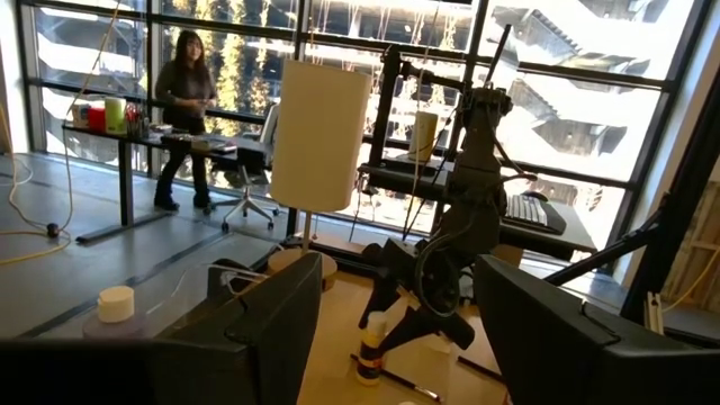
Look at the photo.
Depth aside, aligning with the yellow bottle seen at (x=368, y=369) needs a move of 4 millimeters to the left and 319 millimeters down.
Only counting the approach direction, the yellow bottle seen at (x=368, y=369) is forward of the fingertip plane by 288 millimeters.
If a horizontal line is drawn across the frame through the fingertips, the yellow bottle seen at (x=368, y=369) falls below it.
